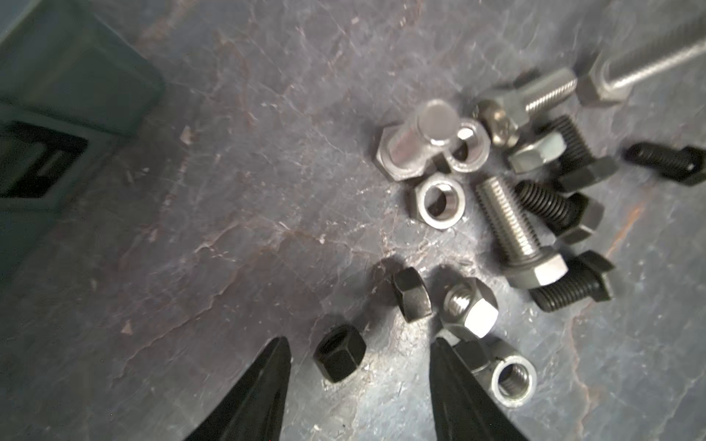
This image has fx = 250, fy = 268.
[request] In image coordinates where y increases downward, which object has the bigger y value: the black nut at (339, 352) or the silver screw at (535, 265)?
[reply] The black nut
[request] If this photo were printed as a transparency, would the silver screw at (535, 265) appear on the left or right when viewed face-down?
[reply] Left
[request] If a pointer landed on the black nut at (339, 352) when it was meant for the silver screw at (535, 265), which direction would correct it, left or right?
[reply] Right
